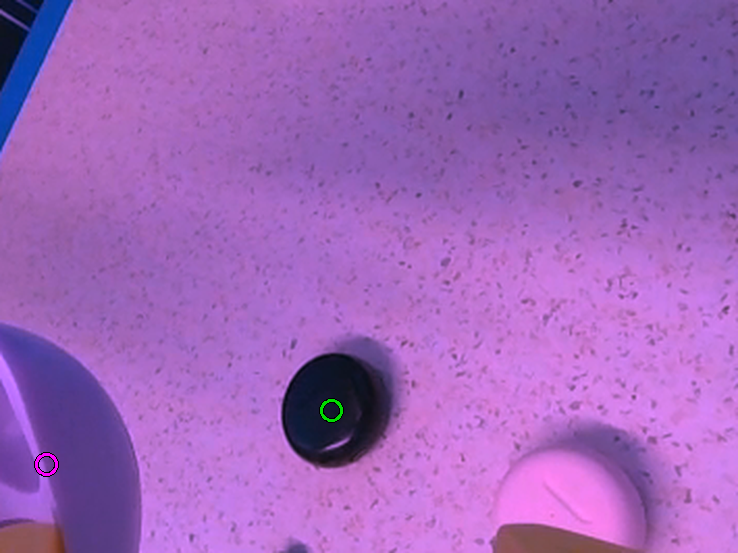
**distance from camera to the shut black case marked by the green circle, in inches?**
13.4 inches

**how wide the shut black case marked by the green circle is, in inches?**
1.8 inches

